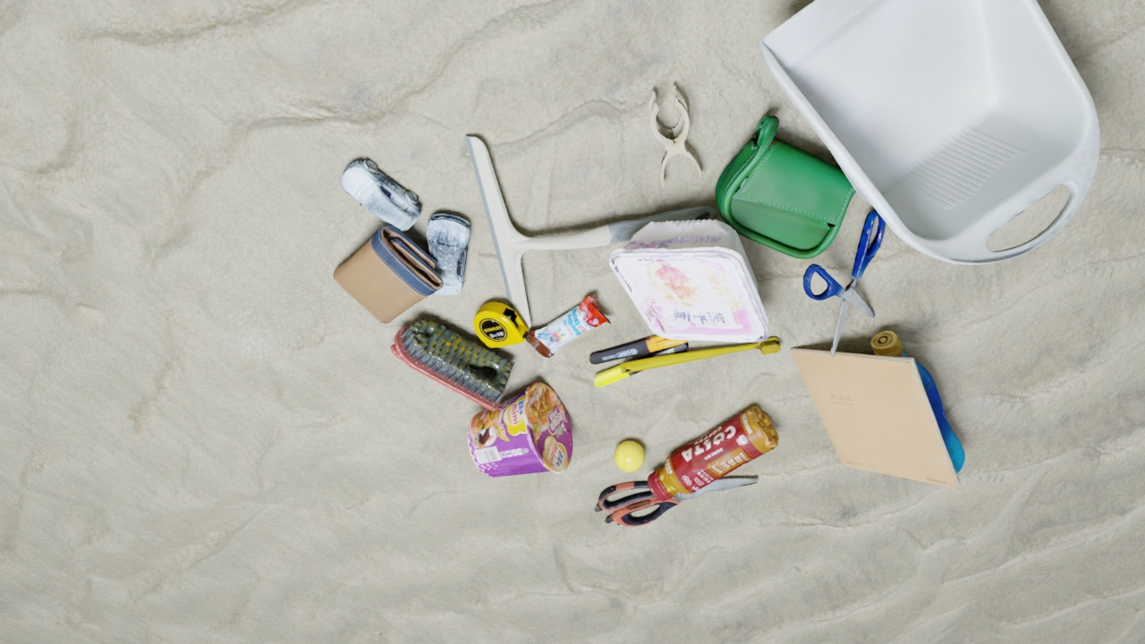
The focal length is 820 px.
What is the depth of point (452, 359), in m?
0.95
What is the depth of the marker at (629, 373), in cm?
99.2
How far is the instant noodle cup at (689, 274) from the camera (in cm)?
85.7
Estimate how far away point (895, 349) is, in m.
0.94
